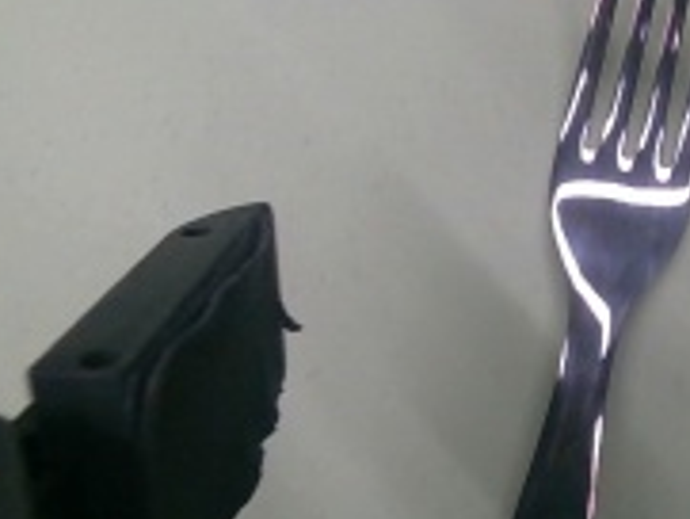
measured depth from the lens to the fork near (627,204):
13.7 centimetres.
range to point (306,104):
15.3 centimetres.
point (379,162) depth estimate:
14.8 centimetres.
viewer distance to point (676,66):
13.9 centimetres.
